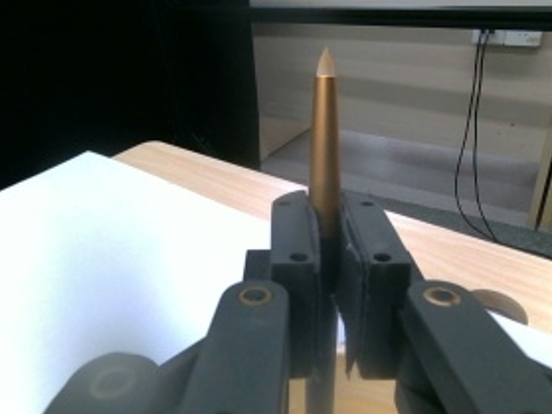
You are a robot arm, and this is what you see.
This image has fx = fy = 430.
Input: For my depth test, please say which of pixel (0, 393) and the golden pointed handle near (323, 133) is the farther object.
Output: Pixel (0, 393)
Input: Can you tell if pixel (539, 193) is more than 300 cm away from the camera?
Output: Nope
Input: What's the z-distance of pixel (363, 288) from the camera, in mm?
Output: 75 mm
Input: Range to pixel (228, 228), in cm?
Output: 41.2 cm
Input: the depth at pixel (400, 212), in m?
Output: 1.610 m
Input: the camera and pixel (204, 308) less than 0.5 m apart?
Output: Yep
